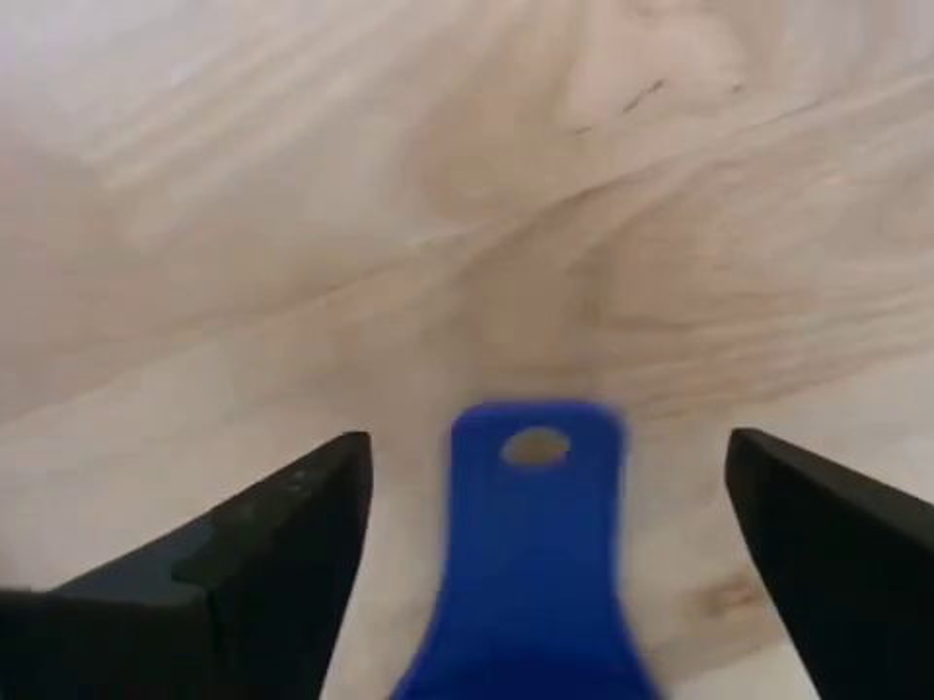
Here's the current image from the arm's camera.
Q: In a straight line, how far is the mid-blue flat-handled scoop @ (528,634) from the fingertips?
1. 6.9 cm
2. 12.0 cm
3. 4.0 cm
4. 2.3 cm
A: 3
